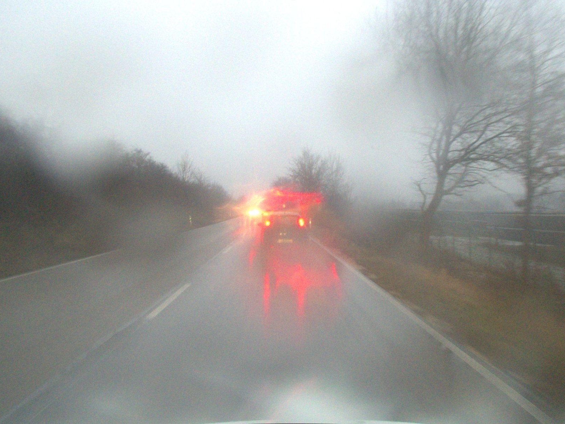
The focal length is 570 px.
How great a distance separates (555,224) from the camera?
45.6 feet

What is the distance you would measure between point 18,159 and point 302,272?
1348 cm

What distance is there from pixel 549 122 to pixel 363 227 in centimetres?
1950

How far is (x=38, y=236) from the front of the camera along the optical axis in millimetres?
22703

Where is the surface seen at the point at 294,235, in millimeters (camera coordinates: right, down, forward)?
(397, 741, 18555)

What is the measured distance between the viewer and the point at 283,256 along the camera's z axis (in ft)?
60.6

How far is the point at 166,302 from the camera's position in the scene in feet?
30.9

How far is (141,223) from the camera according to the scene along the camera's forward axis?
3993 cm

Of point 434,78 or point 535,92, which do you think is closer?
point 535,92

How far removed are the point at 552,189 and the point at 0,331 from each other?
1627cm

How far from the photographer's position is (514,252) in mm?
15887

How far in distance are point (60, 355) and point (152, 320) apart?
2175 mm

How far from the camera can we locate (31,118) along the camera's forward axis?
27.2m

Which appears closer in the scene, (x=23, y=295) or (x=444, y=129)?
(x=23, y=295)

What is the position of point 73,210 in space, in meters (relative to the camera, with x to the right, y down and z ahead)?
(-10.18, -0.07, 27.92)

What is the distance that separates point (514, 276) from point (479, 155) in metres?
9.73

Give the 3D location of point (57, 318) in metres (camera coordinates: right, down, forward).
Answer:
(-3.12, 1.41, 7.94)

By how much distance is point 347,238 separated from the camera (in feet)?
132

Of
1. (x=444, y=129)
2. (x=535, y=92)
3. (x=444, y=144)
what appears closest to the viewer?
(x=535, y=92)

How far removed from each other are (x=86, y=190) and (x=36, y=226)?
19.6 ft

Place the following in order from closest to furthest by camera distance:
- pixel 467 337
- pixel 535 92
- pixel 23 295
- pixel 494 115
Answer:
pixel 467 337 < pixel 23 295 < pixel 494 115 < pixel 535 92

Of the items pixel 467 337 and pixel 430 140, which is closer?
pixel 467 337

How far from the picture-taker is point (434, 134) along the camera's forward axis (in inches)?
996
